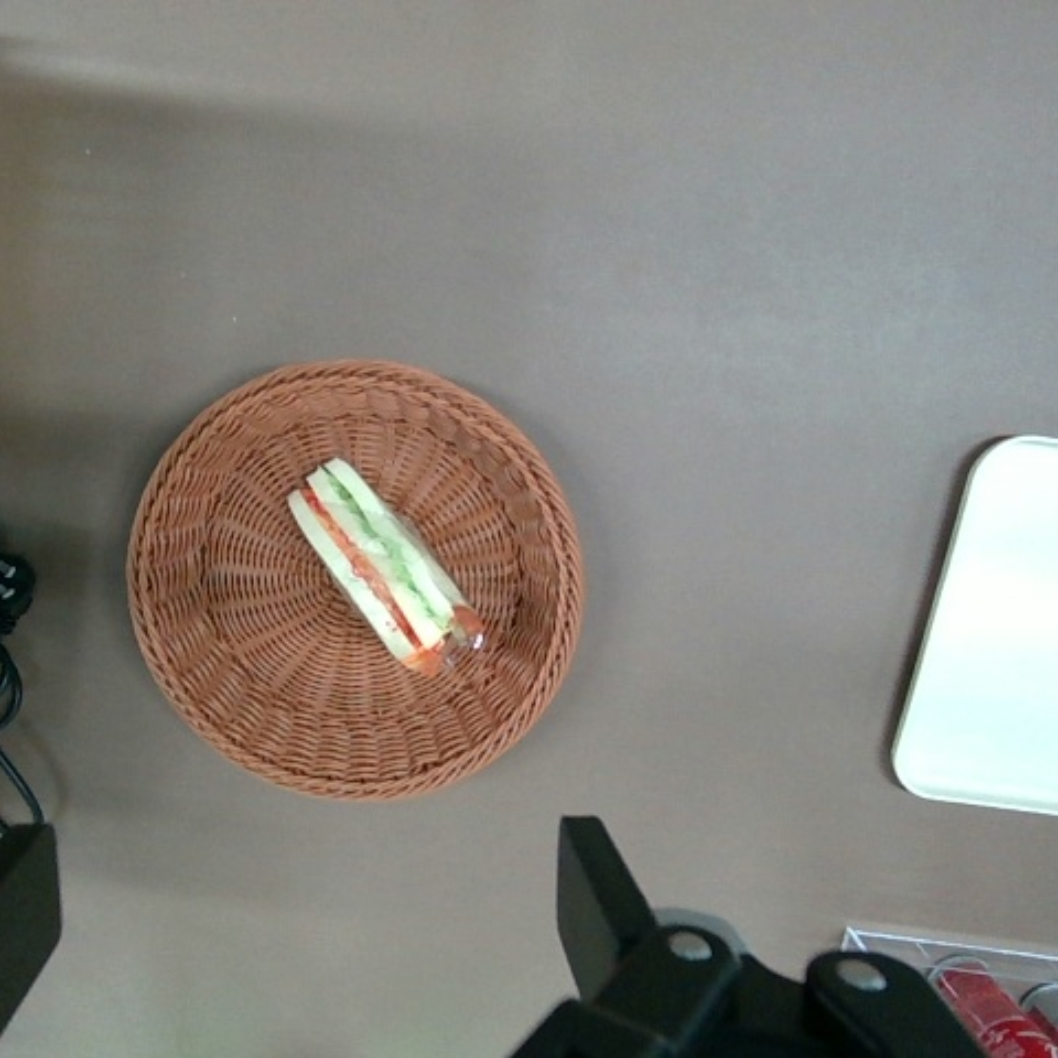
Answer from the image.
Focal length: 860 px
Grasp planning: width of the round reddish-brown wicker basket in inches? Just the number.
11.5
Is the round reddish-brown wicker basket or the sandwich the nearer one?
sandwich
distance camera the cream tray
Report lengths in inches. Just the number.
23.2
